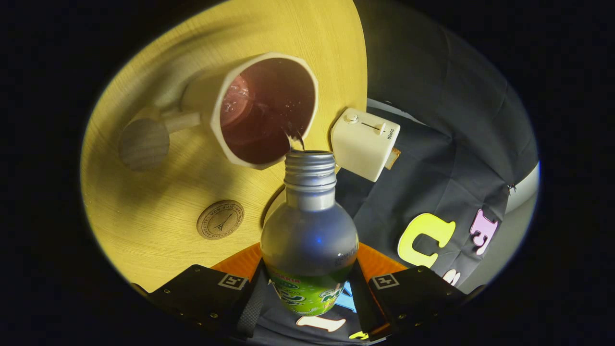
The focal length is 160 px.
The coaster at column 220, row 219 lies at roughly 23.9 cm from the camera.
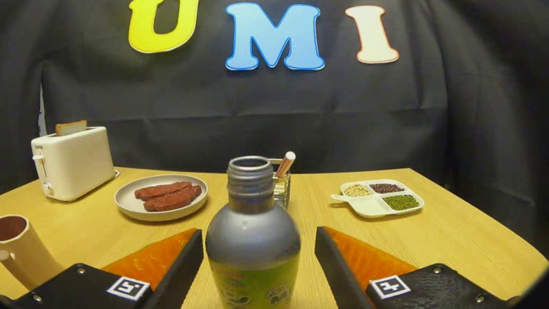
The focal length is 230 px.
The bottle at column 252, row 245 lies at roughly 11.4 cm from the camera.
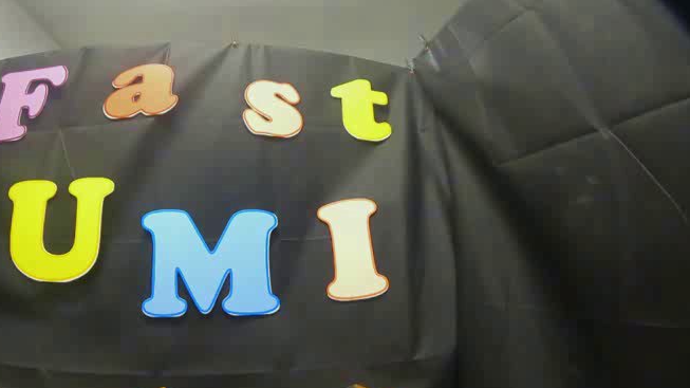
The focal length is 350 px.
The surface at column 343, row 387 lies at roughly 72.3 cm from the camera.
